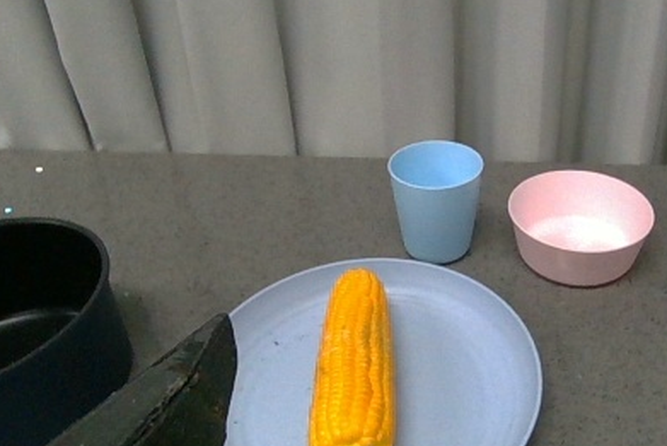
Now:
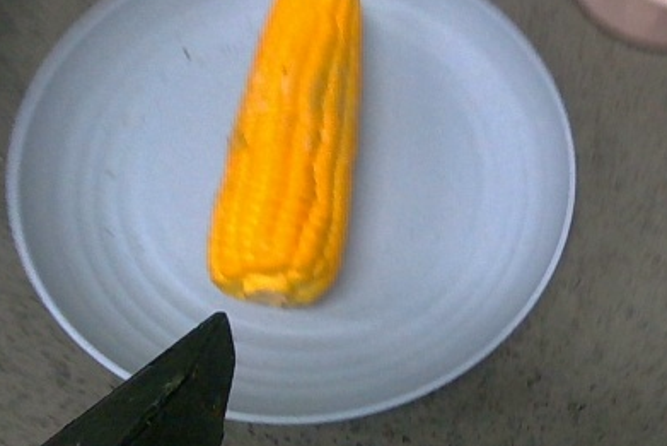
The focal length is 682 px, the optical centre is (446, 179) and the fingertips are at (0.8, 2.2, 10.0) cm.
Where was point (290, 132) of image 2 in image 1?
[352, 358]
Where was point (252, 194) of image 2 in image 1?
[334, 395]
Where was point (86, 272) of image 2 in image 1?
out of view
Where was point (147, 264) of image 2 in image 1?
out of view
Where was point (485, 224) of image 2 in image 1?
[489, 412]
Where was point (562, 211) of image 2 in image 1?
[536, 390]
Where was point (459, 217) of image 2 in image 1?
[471, 411]
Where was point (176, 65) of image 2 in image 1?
[270, 351]
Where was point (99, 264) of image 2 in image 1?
out of view
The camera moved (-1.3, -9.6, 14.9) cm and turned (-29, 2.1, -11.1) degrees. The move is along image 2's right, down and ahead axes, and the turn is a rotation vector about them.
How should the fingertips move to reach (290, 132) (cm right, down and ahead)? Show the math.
Same point in image 1: (352, 358)
Lens distortion: small
Without the rotation = (352, 358) rotated by (29, -2.1, 11.1) degrees = (327, -17)
Disparity in y = -17 - 132 = -149 px
Pixels from centre = -17 - 179 = -196 px
Depth = (focal length · move down - pixels from centre · move ahead) / disparity = (682 · (-9.6) - (-196) · 14.9) / (-149) = (-6547.2 - (-2920.4)) / (-149) = -3626.8 / (-149) = 24.3 cm
Right of the camera = (x - centre x) · depth / focal length = (290 - 446) · 24.3 / 682 = -5.6 cm
Down from the camera = (y - centre y) · depth / focal length = (132 - 179) · 24.3 / 682 = -1.7 cm
Offset = (right, down, depth) - fingertips = (-5.6, -1.7, 24.3) - (0.8, 2.2, 10.0) = (-6.4, -3.9, 14.3) cm
Would closing now pinch that exact spot? no
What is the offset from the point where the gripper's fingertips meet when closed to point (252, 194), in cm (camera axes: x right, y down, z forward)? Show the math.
Same point in image 1: (334, 395)
Lens distortion: small
Without the rotation = (334, 395) rotated by (29, -2.1, 11.1) degrees = (305, 16)
Disparity in y = 16 - 194 = -178 px
Pixels from centre = 16 - 179 = -163 px
Depth = (focal length · move down - pixels from centre · move ahead) / disparity = (682 · (-9.6) - (-163) · 14.9) / (-178) = (-6547.2 - (-2428.7)) / (-178) = -4118.5 / (-178) = 23.1 cm
Right of the camera = (x - centre x) · depth / focal length = (252 - 446) · 23.1 / 682 = -6.6 cm
Down from the camera = (y - centre y) · depth / focal length = (194 - 179) · 23.1 / 682 = 0.5 cm
Offset = (right, down, depth) - fingertips = (-6.6, 0.5, 23.1) - (0.8, 2.2, 10.0) = (-7.4, -1.7, 13.1) cm
Would closing now pinch that exact spot? no
